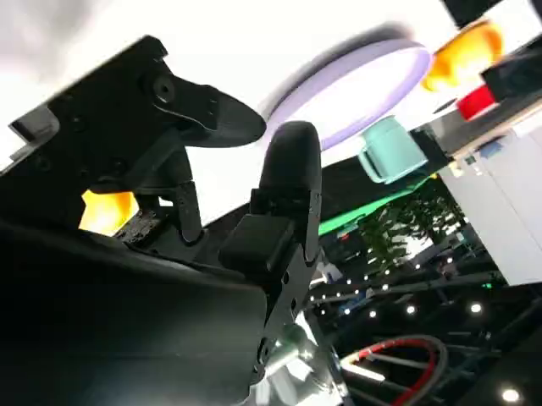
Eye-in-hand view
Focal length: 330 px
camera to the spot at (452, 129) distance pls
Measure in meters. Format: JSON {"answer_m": 2.10}
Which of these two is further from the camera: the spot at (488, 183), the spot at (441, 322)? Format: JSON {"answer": "spot at (441, 322)"}
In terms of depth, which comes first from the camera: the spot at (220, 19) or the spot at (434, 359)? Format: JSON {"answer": "spot at (220, 19)"}
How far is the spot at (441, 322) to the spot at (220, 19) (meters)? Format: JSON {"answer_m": 5.30}
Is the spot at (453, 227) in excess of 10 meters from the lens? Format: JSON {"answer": false}
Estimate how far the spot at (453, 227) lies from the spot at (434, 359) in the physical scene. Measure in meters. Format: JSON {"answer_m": 1.67}
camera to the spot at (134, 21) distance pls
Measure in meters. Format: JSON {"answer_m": 0.15}
